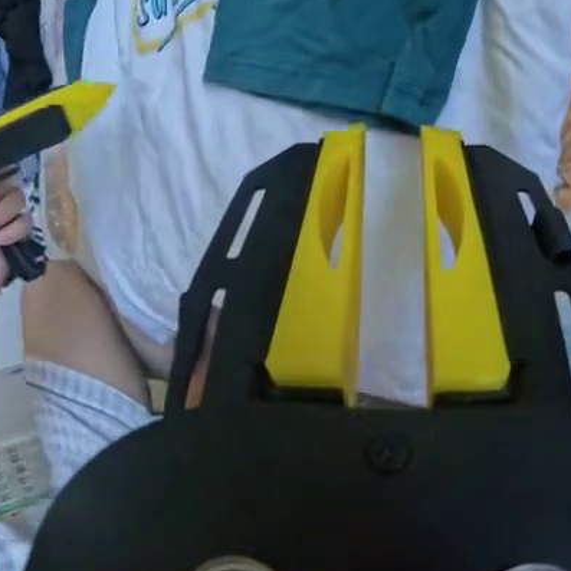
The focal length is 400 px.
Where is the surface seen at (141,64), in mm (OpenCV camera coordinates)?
(-152, -199, 351)

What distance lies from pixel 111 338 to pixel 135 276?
23.2 centimetres

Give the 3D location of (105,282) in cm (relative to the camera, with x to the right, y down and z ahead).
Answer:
(-24.5, 0.9, 55.1)

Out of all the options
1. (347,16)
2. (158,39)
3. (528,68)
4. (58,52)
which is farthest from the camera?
(58,52)

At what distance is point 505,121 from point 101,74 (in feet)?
1.423

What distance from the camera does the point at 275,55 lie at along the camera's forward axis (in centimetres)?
23.7

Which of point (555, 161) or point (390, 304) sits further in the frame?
point (390, 304)

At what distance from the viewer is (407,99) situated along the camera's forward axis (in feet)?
0.607

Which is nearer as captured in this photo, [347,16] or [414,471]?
[414,471]

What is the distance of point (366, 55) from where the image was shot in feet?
0.639

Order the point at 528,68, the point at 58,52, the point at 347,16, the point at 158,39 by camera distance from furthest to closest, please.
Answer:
the point at 58,52
the point at 158,39
the point at 347,16
the point at 528,68

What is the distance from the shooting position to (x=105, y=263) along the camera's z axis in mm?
529

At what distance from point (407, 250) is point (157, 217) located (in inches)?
10.61

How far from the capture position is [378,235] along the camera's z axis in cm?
22.9

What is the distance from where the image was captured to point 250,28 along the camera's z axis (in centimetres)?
24.4

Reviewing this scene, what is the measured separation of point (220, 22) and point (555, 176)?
0.256 metres

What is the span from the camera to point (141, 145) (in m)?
0.388

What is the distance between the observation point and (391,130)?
202 millimetres

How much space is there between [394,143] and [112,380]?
22.37 inches

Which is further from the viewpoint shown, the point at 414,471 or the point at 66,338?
the point at 66,338

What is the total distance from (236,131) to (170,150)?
3.76 inches

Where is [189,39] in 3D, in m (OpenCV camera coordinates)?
(-0.091, -0.192, 0.295)

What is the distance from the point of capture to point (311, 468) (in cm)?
5.5
